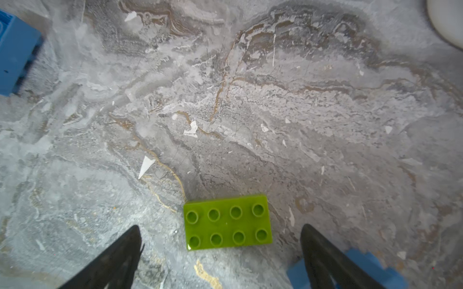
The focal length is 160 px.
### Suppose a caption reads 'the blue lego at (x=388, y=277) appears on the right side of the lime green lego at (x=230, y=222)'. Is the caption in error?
no

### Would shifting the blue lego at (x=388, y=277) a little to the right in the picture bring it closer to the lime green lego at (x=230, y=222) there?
no

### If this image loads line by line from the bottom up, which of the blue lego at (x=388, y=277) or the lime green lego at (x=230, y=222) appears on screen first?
the blue lego

